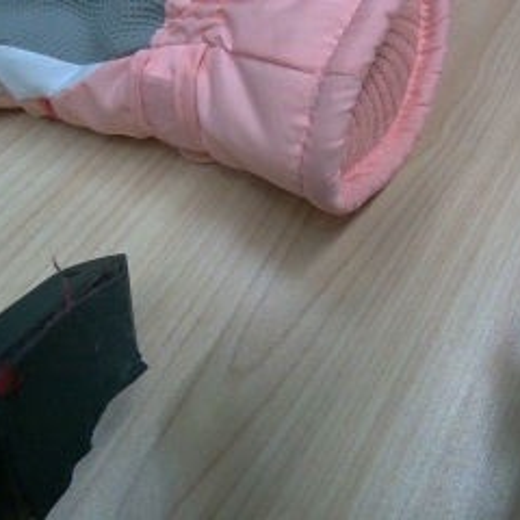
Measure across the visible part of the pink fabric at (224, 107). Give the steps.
True size ≈ 12.3 cm
Opposite edges: (31, 107), (427, 107)
Apparent size = 427 - 31 = 396 px
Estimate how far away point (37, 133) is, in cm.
15.5
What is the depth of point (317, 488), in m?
0.095
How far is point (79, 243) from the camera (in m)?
0.130
